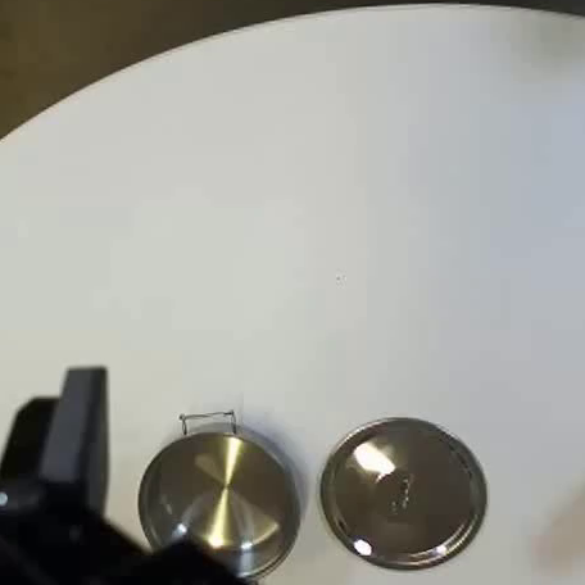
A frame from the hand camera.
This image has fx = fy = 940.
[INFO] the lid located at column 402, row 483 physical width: 99 mm
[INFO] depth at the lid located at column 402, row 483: 589 mm
